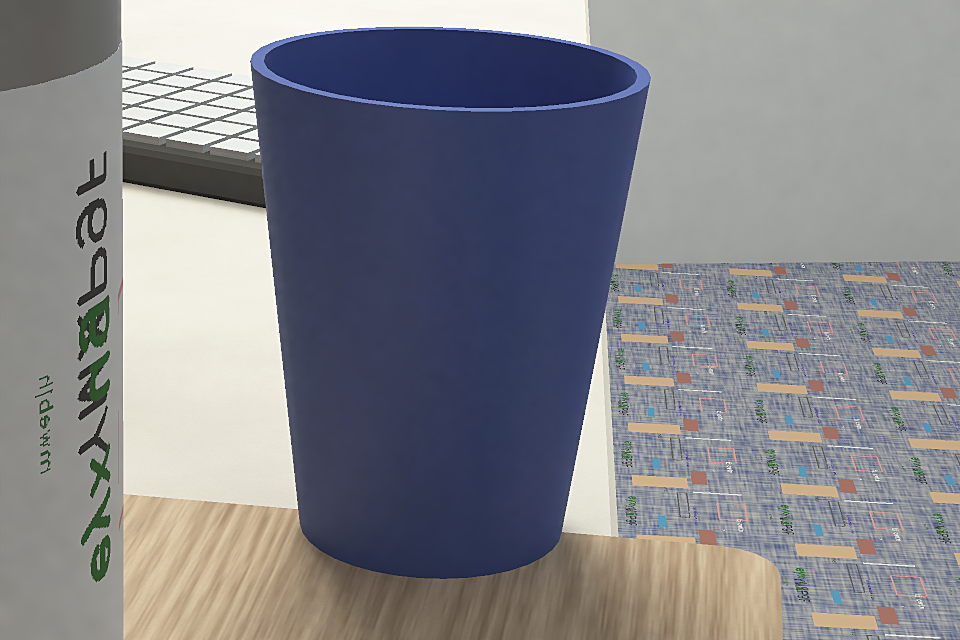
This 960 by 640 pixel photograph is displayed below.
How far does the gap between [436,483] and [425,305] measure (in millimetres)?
44

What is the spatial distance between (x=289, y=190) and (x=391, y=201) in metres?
0.028

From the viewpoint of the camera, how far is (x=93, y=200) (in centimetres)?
29.5

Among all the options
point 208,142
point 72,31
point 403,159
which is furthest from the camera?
point 208,142

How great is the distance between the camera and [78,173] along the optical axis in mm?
290

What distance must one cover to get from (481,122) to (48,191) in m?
0.194

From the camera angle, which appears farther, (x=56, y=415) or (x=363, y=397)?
(x=363, y=397)

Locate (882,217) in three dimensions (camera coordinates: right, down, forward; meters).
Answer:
(0.731, -0.186, 4.114)

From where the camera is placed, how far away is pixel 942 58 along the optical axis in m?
4.037

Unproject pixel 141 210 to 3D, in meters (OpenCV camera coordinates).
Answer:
(-0.119, -0.039, 0.799)

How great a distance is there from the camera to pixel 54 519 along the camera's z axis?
29.9 cm

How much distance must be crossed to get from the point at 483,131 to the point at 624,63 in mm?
65

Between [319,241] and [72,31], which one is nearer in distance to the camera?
[72,31]

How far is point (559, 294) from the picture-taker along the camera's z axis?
1.624ft

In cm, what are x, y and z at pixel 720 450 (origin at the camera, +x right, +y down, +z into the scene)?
(34.0, 18.4, 319.9)

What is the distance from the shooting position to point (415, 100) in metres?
0.552

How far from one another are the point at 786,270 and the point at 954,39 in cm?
50.6

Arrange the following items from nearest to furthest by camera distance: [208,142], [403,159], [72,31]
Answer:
1. [72,31]
2. [403,159]
3. [208,142]

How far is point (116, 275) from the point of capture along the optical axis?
1.012 ft

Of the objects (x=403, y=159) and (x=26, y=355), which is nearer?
(x=26, y=355)

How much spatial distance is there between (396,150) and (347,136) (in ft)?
0.037

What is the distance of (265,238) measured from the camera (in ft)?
2.535

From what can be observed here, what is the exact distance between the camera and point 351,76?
1.784ft
